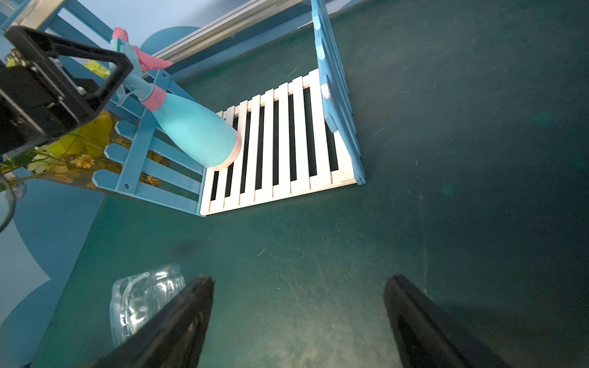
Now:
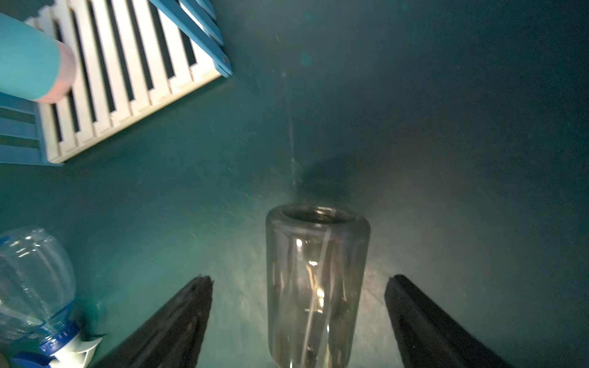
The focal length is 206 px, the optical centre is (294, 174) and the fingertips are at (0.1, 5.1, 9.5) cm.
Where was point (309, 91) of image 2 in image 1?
[450, 221]
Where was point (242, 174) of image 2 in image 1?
[362, 284]
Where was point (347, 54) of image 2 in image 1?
[500, 196]
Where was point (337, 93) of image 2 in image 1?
[487, 233]
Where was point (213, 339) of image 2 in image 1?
out of view
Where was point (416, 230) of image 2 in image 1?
out of view
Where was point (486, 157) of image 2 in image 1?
out of view
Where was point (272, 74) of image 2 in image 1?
[408, 194]
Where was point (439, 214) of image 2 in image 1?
out of view
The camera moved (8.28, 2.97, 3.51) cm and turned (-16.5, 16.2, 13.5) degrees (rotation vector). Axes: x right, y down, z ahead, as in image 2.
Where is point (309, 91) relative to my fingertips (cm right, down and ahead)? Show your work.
In image 1: (450, 221)
Lens distortion: small
Corrected for the turn = (450, 221) rotated by (16.5, -16.2, -13.5) degrees = (372, 133)
Disparity in x = 372 - 309 = 63 px
Pixels from centre = 372 - 294 = 78 px
Depth = (focal length × move right - pixels from centre × move ahead) / disparity = (206 × 8.28 - 78 × 3.51) / 63 = (1705.68 - 273.78) / 63 = 1431.9 / 63 = 22.7 cm
Right of the camera ≈ 1.6 cm
Down from the camera ≈ -8.4 cm
Offset = (right, down, depth) - fingertips = (1.6, -8.4, 22.7) - (0.1, 5.1, 9.5) = (1.5, -13.5, 13.2) cm
Would closing now pinch that exact spot? no
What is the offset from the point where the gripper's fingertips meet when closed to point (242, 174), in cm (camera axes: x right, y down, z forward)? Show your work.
In image 1: (362, 284)
Lens distortion: small
Corrected for the turn = (362, 284) rotated by (16.5, -16.2, -13.5) degrees = (312, 203)
Disparity in x = 312 - 242 = 70 px
Pixels from centre = 312 - 294 = 18 px
Depth = (focal length × move right - pixels from centre × move ahead) / disparity = (206 × 8.28 - 18 × 3.51) / 70 = (1705.68 - 63.18) / 70 = 1642.5 / 70 = 23.5 cm
Right of the camera = (x - centre x) × depth / focal length = (242 - 294) × 23.5 / 206 = -5.9 cm
Down from the camera = (y - centre y) × depth / focal length = (174 - 174) × 23.5 / 206 = 0.0 cm
Offset = (right, down, depth) - fingertips = (-5.9, 0.0, 23.5) - (0.1, 5.1, 9.5) = (-6.0, -5.1, 14.0) cm
Would closing now pinch that exact spot? no
